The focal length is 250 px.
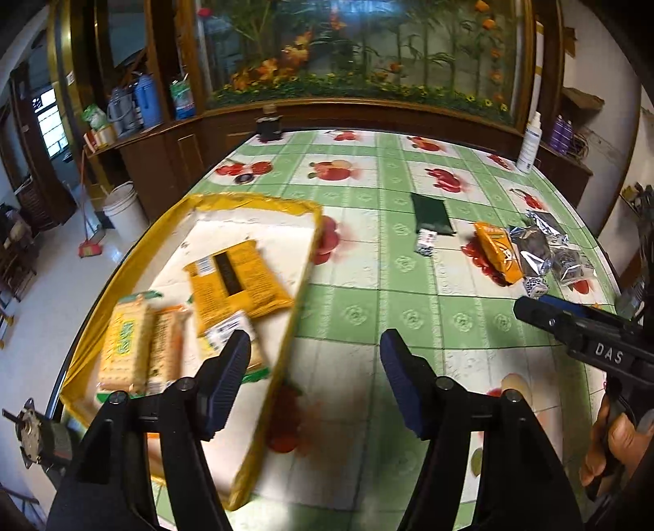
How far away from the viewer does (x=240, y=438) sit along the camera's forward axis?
14.5 cm

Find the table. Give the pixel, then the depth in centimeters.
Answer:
(368, 297), 23.1 centimeters

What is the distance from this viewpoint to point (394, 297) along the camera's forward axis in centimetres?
22.9

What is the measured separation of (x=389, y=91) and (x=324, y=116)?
0.36m

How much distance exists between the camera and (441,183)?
381 mm

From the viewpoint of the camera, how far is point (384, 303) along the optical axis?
0.23 meters

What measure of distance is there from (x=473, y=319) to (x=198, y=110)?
1.52m

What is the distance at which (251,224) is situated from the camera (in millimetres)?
309

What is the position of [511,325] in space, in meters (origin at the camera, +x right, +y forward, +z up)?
(0.198, 0.191, -0.058)

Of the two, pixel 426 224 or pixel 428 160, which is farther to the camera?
pixel 428 160

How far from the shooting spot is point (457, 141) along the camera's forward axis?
1.04 metres

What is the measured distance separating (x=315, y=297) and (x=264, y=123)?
485mm

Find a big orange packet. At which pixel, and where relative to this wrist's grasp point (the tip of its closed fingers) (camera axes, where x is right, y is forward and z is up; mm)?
(236, 283), offset (-63, 68, 22)

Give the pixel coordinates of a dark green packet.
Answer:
(431, 213)

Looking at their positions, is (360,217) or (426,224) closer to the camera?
(426,224)

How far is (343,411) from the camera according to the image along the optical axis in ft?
0.53

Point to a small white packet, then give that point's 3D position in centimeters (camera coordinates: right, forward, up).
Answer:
[425,245], at (12.0, 25.4, 2.4)

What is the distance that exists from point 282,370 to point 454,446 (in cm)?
13.5

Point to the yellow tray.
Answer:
(304, 261)

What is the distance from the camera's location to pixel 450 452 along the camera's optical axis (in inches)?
1.75

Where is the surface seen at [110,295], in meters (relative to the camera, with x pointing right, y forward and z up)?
(-0.205, 0.191, -0.028)

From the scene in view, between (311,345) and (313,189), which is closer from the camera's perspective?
(311,345)
